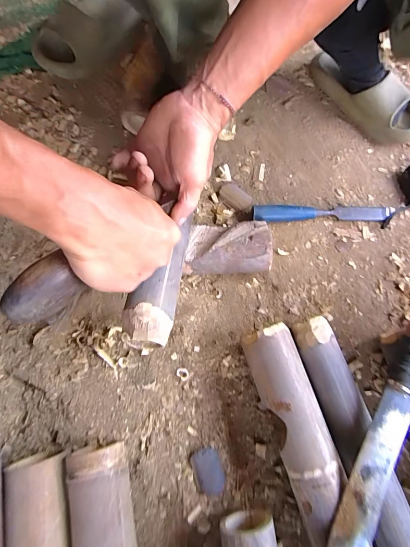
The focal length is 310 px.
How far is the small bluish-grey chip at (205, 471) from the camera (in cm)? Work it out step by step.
Endpoints: (202, 447), (217, 495)
Actual size ≈ 6.4 cm
Size in pixels = sqrt((217 - 202)^2 + (495 - 447)^2) = 50 px
Depth = focal length * actual size / size in pixels = 310 * 6.4 / 50 = 39.7 cm
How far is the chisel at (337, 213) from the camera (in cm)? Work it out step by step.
Endpoints: (252, 213), (393, 213)
Actual size ≈ 22.3 cm
Size in pixels = 393 - 252 = 141 px
Depth = focal length * actual size / size in pixels = 310 * 22.3 / 141 = 49.0 cm
